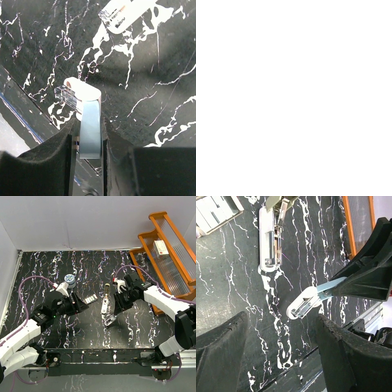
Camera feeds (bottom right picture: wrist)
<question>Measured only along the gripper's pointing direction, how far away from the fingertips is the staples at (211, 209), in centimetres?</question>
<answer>14.9 centimetres</answer>
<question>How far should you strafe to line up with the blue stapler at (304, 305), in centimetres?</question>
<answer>3.6 centimetres right</answer>
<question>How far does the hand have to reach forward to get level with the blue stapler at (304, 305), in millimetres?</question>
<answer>91 millimetres</answer>
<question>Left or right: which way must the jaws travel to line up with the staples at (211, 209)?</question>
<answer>left</answer>
